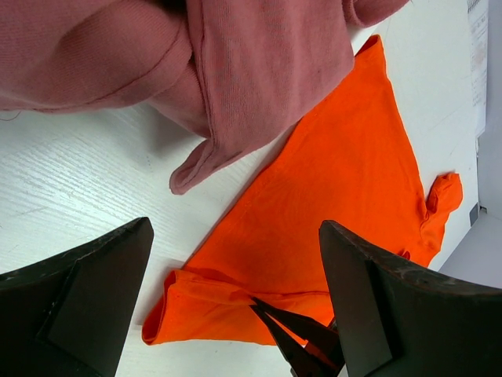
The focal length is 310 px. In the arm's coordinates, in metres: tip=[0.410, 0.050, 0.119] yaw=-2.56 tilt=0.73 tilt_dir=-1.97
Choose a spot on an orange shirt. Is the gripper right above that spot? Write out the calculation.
Orange shirt: pixel (346, 169)
Spot straight below the gripper: (182, 182)
Gap right in the picture ≈ 0.220 m
Gap up in the picture ≈ -0.064 m (measured parallel to the ground, though from here the point appears above the landing spot)
Picture right, in the arm's axes = (cos(yaw), sin(yaw)) = (cos(-2.56), sin(-2.56)) = (-0.836, -0.549)
Picture up, in the arm's axes = (-sin(yaw), cos(yaw)) = (0.549, -0.836)
Move = gap right × picture right + gap up × picture up = 0.220 × (-0.836, -0.549) + (-0.064) × (0.549, -0.836) = (-0.219, -0.067) m
New position = tip + move = (0.410, 0.050) + (-0.219, -0.067) = (0.191, -0.017) m
Distance to move = √((-0.219)² + (-0.067)²) = 0.229 m
Lined up (within 0.02 m)? 0.229 ≥ 0.02, so no
